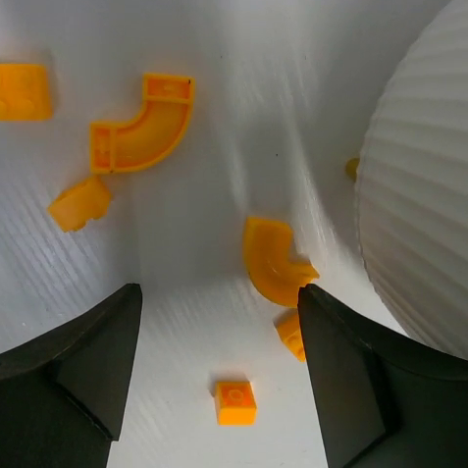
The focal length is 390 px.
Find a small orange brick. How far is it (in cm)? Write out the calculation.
Position in the image: (234, 403)
Edge pixels: (235, 382), (235, 424)
Size in the image = 424 - 382 = 42 px
Physical size ≈ 1.7 cm
Distance = focal length · physical size / size in the image = 390 · 1.7 / 42 = 15.8 cm
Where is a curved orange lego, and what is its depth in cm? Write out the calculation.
Position in the image: (130, 146)
Edge pixels: (91, 123), (187, 123)
Size in the image = 187 - 91 = 96 px
Physical size ≈ 3.0 cm
Distance = focal length · physical size / size in the image = 390 · 3.0 / 96 = 12.2 cm
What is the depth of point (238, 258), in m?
0.15
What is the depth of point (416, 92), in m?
0.11
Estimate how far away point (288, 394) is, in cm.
18.1
